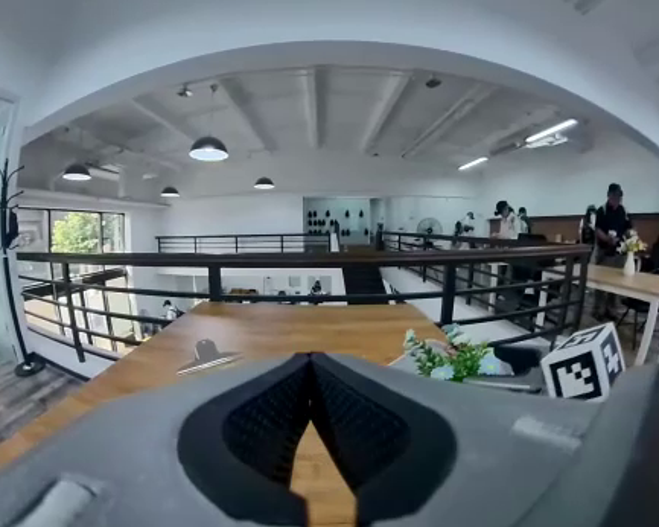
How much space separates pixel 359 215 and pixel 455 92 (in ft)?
14.952

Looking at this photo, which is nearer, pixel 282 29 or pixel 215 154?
pixel 282 29

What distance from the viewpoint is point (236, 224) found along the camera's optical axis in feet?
22.291

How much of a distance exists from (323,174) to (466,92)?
14.178 feet

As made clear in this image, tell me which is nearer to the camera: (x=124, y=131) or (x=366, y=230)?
(x=124, y=131)

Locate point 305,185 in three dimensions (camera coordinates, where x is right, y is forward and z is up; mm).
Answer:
(-718, 6564, 2343)

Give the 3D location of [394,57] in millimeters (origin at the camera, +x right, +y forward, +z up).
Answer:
(427, 1073, 1255)

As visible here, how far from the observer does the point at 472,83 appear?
2.949 meters

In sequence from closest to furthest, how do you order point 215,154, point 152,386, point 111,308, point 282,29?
point 152,386, point 282,29, point 215,154, point 111,308

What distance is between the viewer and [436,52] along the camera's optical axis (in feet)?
3.258

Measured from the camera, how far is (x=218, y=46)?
3.027 ft

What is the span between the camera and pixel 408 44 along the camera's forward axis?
961 millimetres

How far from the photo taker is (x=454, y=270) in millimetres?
1203

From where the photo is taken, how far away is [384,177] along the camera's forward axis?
6.646 metres

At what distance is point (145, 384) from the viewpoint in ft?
1.441

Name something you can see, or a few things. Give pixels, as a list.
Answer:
- flower [448,354]

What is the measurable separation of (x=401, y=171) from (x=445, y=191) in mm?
1573

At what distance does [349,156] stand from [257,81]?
381.8 cm
